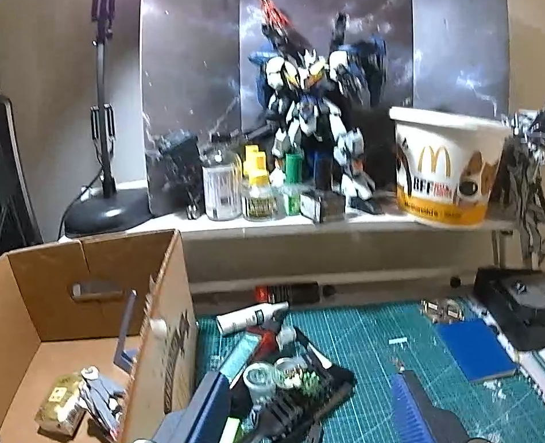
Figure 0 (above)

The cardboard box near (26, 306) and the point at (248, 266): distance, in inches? 14.2 inches
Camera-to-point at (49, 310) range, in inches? 17.0 inches
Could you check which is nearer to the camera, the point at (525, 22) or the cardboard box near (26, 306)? the cardboard box near (26, 306)
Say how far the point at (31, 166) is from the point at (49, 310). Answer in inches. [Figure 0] 12.0 inches
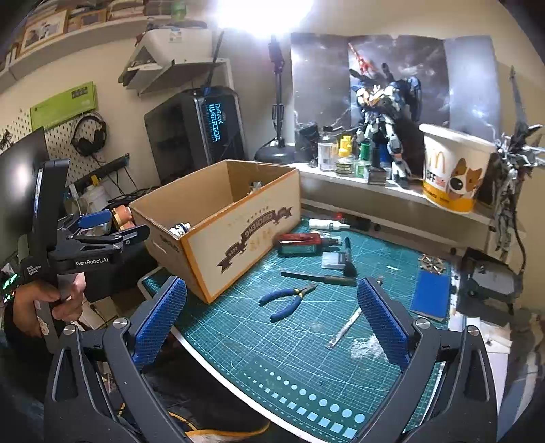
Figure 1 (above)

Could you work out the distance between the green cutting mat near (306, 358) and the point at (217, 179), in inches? 21.5 inches
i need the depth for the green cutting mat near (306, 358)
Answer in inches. 10.1 inches
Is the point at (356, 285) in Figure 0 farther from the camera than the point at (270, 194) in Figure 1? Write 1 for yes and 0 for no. 1
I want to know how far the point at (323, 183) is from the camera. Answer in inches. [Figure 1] 23.9 inches
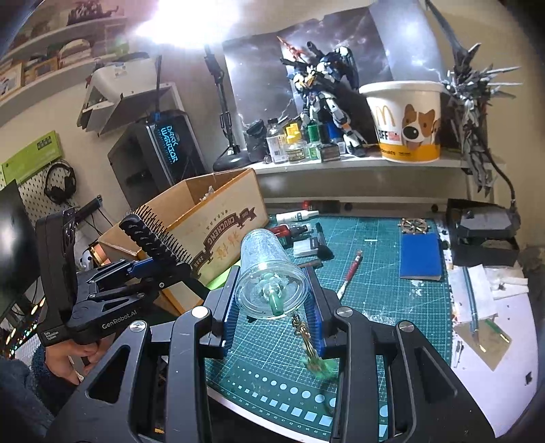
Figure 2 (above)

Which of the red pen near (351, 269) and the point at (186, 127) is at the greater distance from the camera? the point at (186, 127)
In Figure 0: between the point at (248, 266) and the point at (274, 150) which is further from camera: the point at (248, 266)
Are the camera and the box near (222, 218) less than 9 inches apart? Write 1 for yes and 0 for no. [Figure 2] 0
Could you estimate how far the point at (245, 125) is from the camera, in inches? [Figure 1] 31.1 inches
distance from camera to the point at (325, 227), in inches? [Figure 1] 20.8 inches
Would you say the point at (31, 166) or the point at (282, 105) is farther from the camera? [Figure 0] the point at (31, 166)
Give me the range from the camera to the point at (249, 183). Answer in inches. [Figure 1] 24.5 inches
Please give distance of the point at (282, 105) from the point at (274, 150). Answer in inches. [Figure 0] 2.8 inches
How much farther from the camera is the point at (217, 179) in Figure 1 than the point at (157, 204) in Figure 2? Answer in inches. 3.7 inches
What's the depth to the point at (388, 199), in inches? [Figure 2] 17.9 inches
